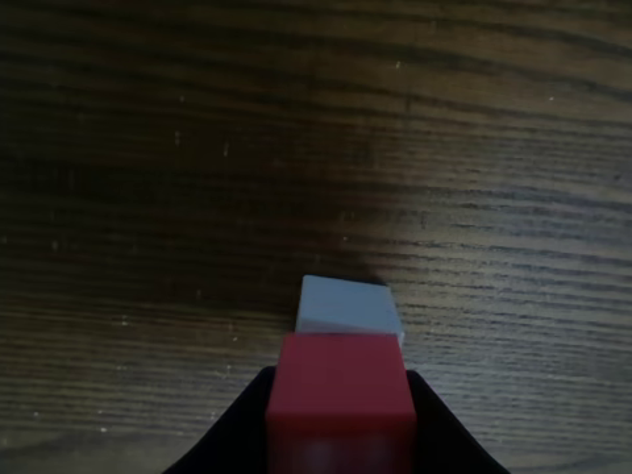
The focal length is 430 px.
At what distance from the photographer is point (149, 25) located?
0.353ft

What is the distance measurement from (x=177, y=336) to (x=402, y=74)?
10.0cm

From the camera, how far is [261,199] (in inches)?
4.71

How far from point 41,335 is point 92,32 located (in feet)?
0.293

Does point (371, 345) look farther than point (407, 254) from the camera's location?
No

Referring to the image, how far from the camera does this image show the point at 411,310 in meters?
0.129

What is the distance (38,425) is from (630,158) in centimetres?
19.9

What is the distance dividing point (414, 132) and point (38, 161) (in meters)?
0.101

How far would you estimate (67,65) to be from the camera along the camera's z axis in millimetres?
111

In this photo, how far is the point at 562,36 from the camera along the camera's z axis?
10.6 cm

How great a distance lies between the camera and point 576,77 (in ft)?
0.357

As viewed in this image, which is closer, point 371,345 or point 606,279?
point 371,345

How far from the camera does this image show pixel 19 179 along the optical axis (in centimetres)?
11.9

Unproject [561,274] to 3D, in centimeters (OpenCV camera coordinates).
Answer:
(7.4, 1.1, 12.5)

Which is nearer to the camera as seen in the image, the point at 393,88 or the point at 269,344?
the point at 393,88

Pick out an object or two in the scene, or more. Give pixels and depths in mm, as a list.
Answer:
- desk (79, 157): 117 mm
- white cube (346, 307): 109 mm
- red cube (342, 387): 79 mm

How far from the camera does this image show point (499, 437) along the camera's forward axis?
0.467 feet

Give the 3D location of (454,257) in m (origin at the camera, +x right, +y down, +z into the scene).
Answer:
(0.041, 0.006, 0.124)
